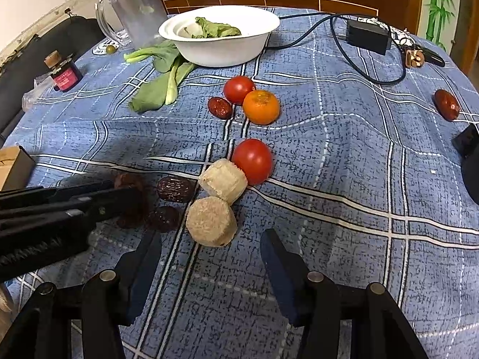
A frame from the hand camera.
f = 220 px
Query: If the small bottle at (x=64, y=74) and the red date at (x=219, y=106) are sorted by x with reverse=False, which ends up last, the red date or the small bottle at (x=64, y=74)?
Result: the red date
Query: Suppose a tracker confused the two and placed the red date at the small bottle at (x=64, y=74)'s location. In the image, is its error toward the left or right?
Result: left
Query: Suppose scene points in front of the lens get negative z values. Which object's z is the maximum of the two, the small bottle at (x=64, y=74) or the beige banana chunk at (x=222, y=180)?
Result: the beige banana chunk
